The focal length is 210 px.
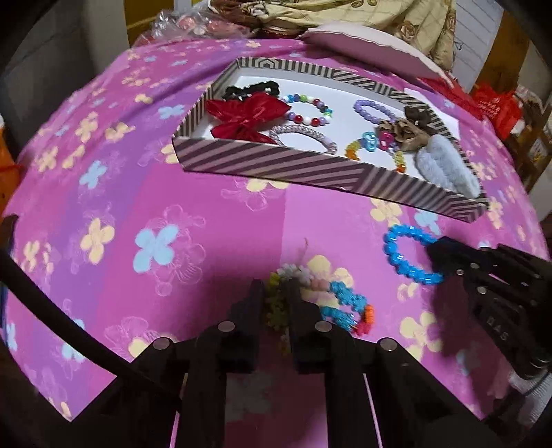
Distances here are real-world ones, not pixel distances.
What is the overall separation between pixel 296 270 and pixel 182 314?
8.0 cm

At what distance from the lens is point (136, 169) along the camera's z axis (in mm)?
167

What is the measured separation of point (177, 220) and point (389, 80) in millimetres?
575

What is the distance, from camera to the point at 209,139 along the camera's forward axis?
136 millimetres

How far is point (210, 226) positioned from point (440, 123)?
1.190ft

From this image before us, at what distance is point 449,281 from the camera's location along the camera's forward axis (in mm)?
144

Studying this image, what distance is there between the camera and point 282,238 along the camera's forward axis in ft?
0.487

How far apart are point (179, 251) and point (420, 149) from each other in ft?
0.907

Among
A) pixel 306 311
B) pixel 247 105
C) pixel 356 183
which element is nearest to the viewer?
pixel 306 311

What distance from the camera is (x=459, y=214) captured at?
0.170 meters

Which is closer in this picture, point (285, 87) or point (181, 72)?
point (285, 87)

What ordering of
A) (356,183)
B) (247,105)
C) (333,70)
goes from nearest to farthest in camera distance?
(356,183), (247,105), (333,70)

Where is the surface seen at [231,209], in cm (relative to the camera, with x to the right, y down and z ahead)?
(-3.3, -1.7, 15.6)

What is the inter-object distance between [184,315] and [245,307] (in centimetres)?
5.1

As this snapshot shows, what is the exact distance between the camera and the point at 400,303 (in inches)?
5.21

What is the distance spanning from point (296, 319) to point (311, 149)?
160mm

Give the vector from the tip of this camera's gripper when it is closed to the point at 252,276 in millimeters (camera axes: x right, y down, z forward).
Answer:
(-15, -6, 3)

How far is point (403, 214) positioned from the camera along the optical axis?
17.2 centimetres

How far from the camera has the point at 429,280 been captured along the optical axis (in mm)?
138

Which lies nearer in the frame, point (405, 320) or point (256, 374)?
point (256, 374)

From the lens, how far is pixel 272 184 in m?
0.170

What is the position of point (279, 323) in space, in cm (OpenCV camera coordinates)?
(0.2, 5.4, 11.7)

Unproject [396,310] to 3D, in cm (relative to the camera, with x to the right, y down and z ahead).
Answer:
(8.8, 5.8, 13.0)

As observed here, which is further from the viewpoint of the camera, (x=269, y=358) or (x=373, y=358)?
(x=269, y=358)

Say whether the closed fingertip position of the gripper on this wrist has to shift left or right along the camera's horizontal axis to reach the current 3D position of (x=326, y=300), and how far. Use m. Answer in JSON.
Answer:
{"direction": "right", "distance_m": 0.032}

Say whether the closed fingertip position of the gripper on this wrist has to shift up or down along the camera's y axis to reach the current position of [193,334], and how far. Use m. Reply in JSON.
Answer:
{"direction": "down", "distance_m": 0.028}

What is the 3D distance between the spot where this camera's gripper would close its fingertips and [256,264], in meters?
0.020
